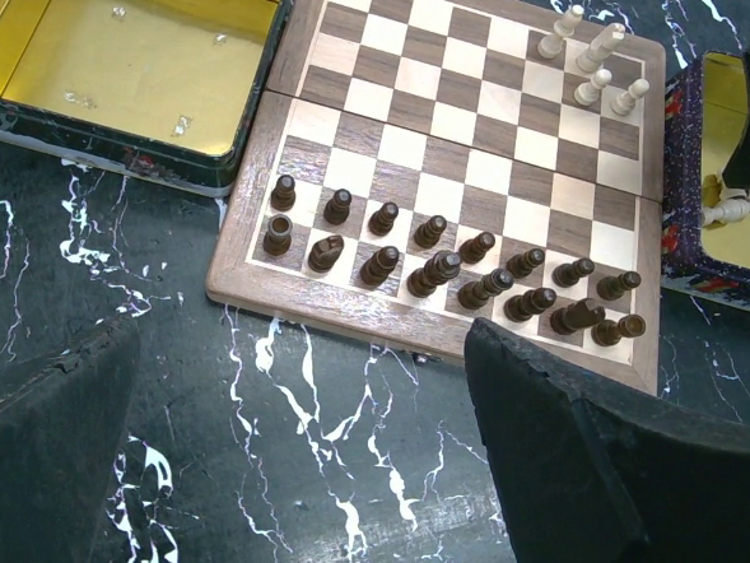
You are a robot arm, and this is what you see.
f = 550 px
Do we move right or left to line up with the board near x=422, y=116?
Right!
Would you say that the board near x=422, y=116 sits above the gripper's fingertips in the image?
Yes.
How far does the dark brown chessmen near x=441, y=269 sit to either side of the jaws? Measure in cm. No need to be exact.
It comes to 8 cm to the right.
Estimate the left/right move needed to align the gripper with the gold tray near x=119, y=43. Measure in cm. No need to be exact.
Should be 13 cm to the left.
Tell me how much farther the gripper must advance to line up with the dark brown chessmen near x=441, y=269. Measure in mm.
Estimated 110 mm.
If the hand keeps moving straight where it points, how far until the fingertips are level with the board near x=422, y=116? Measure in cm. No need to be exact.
About 24 cm, forward only.
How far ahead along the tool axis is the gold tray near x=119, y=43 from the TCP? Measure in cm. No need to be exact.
Close to 29 cm.
